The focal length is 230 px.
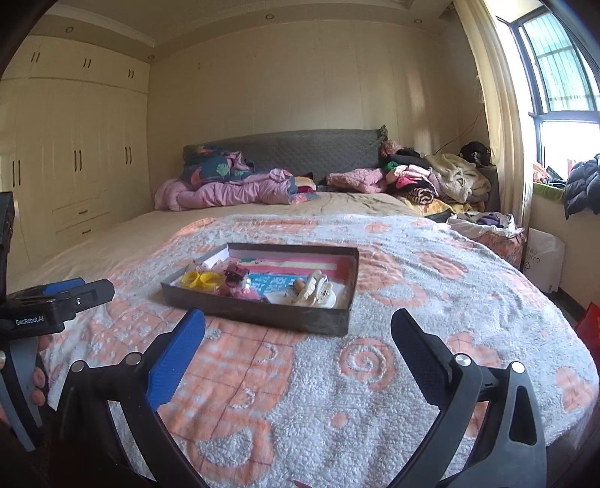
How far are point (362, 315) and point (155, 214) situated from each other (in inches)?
64.91

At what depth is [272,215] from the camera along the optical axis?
927 mm

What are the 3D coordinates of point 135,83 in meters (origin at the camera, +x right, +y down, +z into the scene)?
(-2.117, -2.124, 1.838)

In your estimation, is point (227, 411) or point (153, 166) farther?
point (153, 166)

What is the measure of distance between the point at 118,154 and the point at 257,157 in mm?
1711

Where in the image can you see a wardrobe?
(75, 158)

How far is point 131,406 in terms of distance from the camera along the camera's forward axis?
0.136 feet

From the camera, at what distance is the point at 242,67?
6.542 feet

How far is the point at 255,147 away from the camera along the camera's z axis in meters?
2.133

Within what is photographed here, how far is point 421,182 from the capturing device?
1.483 metres

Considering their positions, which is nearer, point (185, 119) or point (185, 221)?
point (185, 221)

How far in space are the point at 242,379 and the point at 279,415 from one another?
6.0 cm

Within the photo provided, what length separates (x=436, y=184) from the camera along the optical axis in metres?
1.466

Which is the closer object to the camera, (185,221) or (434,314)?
(434,314)

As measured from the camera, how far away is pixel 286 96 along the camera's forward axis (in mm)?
2078

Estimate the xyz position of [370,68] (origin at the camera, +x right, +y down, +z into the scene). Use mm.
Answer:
(782, -1924, 1850)

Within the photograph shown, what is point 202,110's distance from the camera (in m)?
2.192

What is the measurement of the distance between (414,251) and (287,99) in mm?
2256
